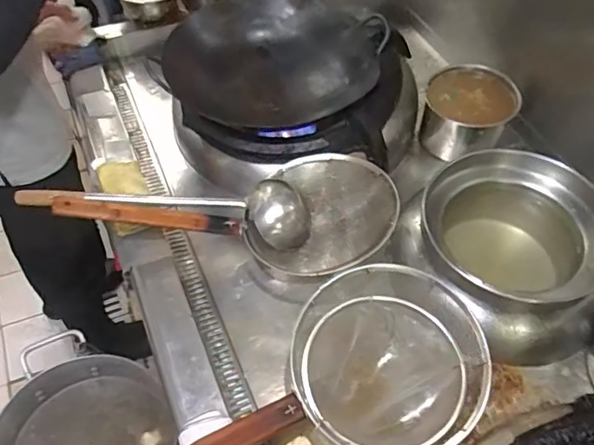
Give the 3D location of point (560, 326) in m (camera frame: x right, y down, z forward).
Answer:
(0.423, 0.169, 0.871)

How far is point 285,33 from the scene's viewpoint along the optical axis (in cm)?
121.6

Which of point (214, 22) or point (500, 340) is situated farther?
point (214, 22)

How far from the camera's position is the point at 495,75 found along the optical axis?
1.145 meters

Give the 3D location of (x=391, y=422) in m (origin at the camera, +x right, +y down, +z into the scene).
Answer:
(0.138, 0.297, 0.785)

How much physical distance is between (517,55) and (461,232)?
0.576 m

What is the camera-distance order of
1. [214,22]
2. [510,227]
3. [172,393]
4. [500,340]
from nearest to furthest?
1. [172,393]
2. [500,340]
3. [510,227]
4. [214,22]

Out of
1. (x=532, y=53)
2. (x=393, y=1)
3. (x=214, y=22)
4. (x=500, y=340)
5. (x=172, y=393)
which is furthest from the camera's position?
(x=393, y=1)

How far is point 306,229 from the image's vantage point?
3.156ft

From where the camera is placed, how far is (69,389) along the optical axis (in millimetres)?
988

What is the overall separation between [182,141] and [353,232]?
42.7 cm

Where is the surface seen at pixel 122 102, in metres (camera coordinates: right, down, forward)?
(-0.405, -0.275, 1.230)

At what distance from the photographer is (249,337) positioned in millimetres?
912

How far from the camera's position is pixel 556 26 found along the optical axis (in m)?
1.270

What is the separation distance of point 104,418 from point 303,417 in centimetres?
43.9

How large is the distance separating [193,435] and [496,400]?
19.00 inches

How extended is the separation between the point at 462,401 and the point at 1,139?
89.8cm

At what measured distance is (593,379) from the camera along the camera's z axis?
0.881 metres

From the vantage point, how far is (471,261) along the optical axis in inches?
40.95

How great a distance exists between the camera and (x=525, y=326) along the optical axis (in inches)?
34.18

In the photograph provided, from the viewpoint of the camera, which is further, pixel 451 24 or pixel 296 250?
pixel 451 24

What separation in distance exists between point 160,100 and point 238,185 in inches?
16.91

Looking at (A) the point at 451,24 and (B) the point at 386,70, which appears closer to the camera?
(B) the point at 386,70
